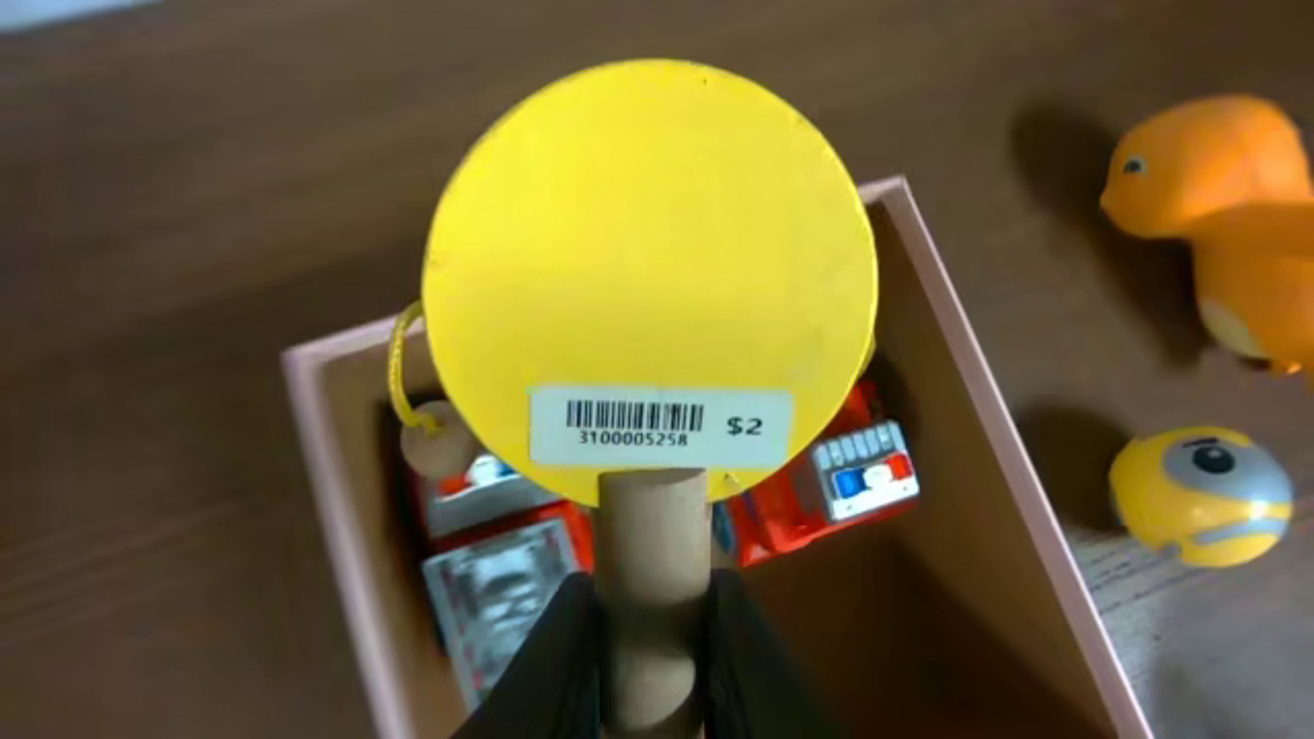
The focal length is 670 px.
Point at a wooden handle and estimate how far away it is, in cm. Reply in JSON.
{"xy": [649, 516], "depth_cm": 7.6}
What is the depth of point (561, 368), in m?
0.073
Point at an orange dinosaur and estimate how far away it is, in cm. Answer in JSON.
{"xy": [1206, 185], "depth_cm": 28.8}
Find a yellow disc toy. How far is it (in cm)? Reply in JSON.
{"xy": [649, 288], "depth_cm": 7.1}
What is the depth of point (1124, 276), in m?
0.333
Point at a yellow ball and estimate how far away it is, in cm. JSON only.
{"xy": [1197, 481], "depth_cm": 25.6}
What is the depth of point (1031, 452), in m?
0.305
